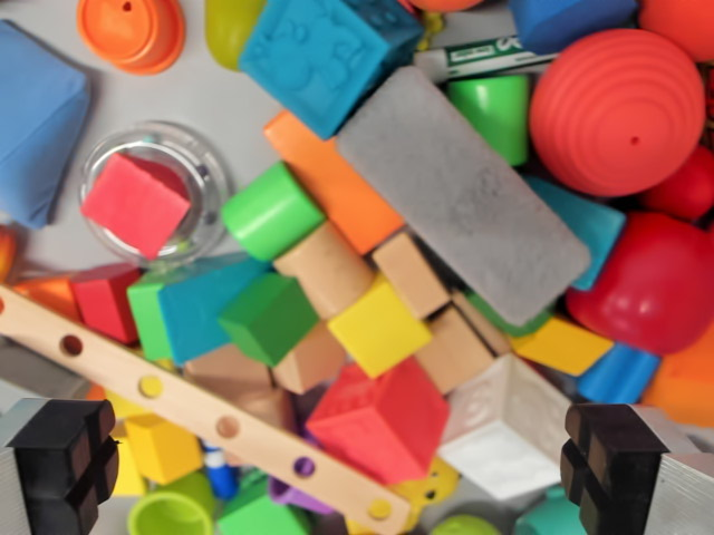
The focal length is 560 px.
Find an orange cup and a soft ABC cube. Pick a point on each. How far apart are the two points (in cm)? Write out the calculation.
Orange cup: pixel (135, 33), depth ~ 28.4 cm
Soft ABC cube: pixel (380, 424), depth ~ 30.8 cm
Offset across the image ~ 23.7 cm
Depth offset = 30.8 - 28.4 = 2.4 cm
Total distance = sqrt(offset across the image**2 + depth offset**2) = sqrt(23.7**2 + 2.4**2) = 23.8 cm
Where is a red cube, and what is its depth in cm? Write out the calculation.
Pixel: (100, 287)
Opposite edges: (103, 333), (106, 265)
Size in the image = sqrt((106 - 103)**2 + (333 - 265)**2) = 68 px
Physical size ~ 4.1 cm
Distance from the camera = focal length * physical size / size in the image = 560 * 4.1 / 68 = 33.8 cm
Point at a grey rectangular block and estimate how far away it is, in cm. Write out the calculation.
Pixel: (407, 139)
Opposite edges: (369, 100), (555, 298)
Size in the image = sqrt((555 - 369)**2 + (298 - 100)**2) = 272 px
Physical size ~ 12.8 cm
Distance from the camera = focal length * physical size / size in the image = 560 * 12.8 / 272 = 26.4 cm
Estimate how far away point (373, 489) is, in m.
0.324
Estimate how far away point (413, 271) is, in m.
0.304
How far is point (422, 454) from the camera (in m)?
0.321
